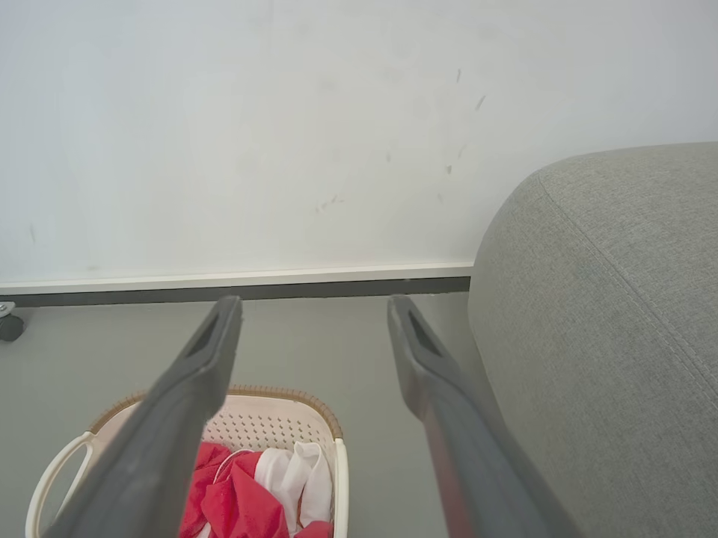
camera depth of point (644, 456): 217 mm
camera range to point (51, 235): 628 mm
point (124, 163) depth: 553 mm
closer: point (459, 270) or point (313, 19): point (313, 19)
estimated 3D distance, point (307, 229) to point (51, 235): 485 mm
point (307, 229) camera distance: 625 mm
